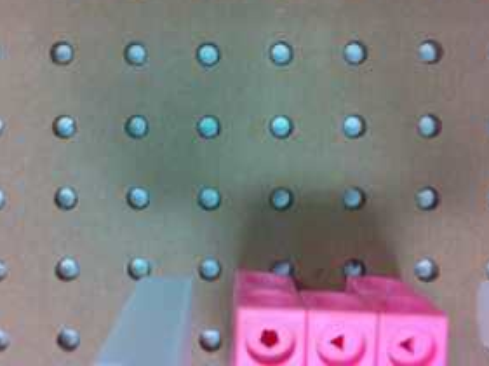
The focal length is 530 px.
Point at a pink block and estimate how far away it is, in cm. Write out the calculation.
Position in the image: (341, 323)
Edge pixels: (308, 328), (376, 328)
Apparent span = 376 - 308 = 68 px
Actual span: about 1.9 cm
Depth = focal length * actual span / apparent span = 530 * 1.9 / 68 = 14.8 cm
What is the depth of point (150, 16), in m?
0.184
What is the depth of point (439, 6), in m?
0.183
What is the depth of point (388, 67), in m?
0.184
